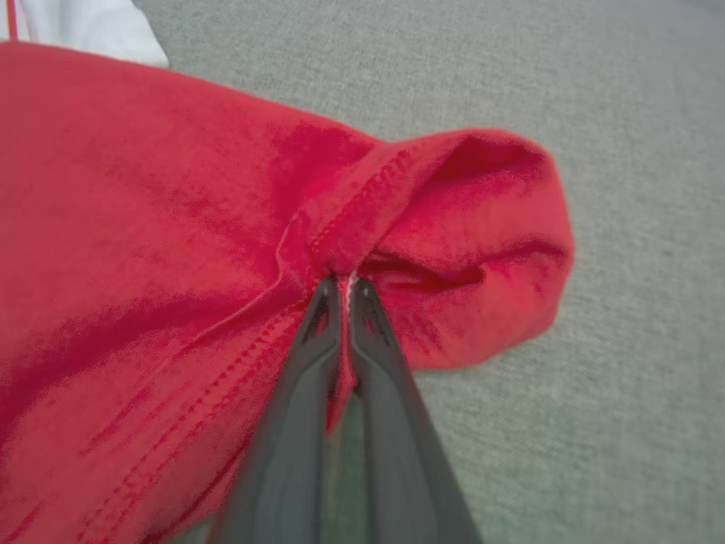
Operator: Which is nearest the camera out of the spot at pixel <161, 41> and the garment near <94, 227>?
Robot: The garment near <94, 227>
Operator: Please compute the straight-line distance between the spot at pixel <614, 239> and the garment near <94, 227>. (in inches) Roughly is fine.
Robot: About 6 inches
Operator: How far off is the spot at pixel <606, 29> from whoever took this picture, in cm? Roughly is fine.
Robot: About 18 centimeters
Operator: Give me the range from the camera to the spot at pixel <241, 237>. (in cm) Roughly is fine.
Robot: About 10 centimeters
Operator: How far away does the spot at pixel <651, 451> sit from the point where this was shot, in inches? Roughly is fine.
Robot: About 4 inches
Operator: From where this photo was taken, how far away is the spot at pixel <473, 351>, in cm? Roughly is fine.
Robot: About 10 centimeters
